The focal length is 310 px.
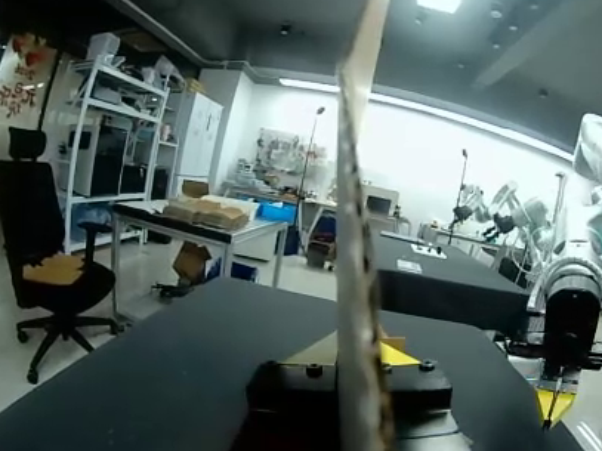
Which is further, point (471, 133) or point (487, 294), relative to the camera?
point (471, 133)

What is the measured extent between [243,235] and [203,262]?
69.0 centimetres

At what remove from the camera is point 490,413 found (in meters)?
0.334

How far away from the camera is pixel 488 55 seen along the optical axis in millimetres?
2942

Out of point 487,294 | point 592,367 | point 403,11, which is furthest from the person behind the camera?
point 403,11

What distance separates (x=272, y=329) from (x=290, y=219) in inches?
60.77

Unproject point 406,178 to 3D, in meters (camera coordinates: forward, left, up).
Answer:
(4.567, -1.608, 0.737)

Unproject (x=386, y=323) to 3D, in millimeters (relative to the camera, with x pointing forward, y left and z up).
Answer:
(657, -189, -221)

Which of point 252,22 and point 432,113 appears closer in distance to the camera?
point 252,22

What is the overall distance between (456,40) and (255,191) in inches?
139.91

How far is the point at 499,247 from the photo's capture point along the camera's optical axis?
339.1cm

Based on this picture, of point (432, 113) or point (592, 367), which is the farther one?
point (432, 113)

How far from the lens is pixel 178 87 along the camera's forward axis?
336.4cm

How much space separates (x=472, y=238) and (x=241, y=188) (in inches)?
129.89

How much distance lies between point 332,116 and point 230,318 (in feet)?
15.137

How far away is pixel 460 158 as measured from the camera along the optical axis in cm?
442.3

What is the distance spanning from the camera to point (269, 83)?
4.816 m

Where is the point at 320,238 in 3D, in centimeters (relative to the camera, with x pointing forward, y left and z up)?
(422.8, -26.1, -18.2)

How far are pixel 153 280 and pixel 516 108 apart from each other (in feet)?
17.136

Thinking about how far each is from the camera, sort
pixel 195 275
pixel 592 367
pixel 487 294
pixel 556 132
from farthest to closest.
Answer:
pixel 556 132
pixel 195 275
pixel 487 294
pixel 592 367

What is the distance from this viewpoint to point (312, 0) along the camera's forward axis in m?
3.154

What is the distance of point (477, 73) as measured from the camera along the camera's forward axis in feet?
11.292

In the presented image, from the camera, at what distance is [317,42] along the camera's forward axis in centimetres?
415.4
